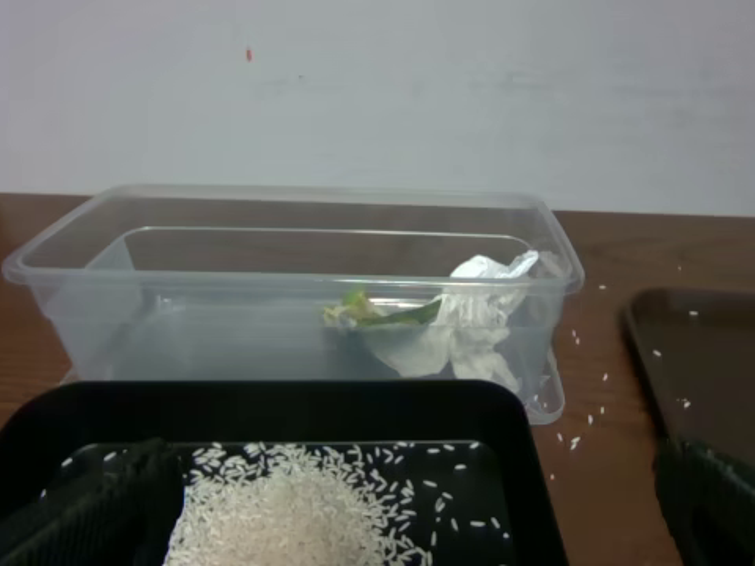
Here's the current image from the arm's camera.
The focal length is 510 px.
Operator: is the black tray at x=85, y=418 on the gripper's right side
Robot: no
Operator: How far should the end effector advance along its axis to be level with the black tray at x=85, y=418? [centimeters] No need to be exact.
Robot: About 15 cm.
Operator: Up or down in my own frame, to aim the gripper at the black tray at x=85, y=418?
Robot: Down.
